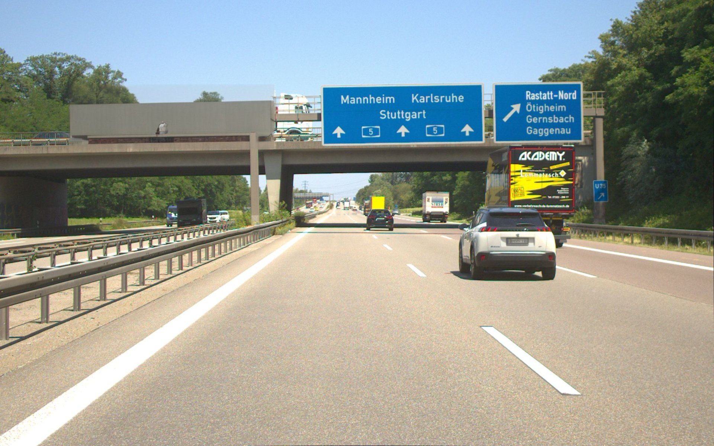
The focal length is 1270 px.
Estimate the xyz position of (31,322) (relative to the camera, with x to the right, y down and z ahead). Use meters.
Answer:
(-4.24, 1.35, 16.74)

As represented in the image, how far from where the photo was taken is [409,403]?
996 cm

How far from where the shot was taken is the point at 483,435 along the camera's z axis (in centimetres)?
845

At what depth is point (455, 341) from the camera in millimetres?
14487

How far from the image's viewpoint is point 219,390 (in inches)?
413

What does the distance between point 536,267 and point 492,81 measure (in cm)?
5046

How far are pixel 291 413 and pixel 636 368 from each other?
4.22 m

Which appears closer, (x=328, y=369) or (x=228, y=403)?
(x=228, y=403)

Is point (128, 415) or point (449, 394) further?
point (449, 394)

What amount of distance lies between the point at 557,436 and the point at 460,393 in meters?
1.97

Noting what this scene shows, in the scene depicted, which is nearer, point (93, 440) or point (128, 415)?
point (93, 440)

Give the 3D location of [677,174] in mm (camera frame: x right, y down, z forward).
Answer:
(17781, -2413, 70166)

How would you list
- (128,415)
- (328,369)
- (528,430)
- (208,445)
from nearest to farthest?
(208,445) → (528,430) → (128,415) → (328,369)

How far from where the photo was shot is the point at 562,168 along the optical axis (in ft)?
157

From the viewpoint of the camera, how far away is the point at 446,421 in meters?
9.17

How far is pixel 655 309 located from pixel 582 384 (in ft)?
28.5

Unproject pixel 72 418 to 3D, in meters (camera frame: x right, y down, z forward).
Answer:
(-2.08, 1.47, 9.40)

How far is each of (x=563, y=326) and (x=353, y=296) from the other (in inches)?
231

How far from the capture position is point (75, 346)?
13.7 metres

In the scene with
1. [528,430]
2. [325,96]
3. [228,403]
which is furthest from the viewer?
[325,96]

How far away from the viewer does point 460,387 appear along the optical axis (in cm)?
1085

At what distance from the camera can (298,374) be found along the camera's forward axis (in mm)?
11486

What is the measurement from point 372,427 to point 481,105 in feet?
219
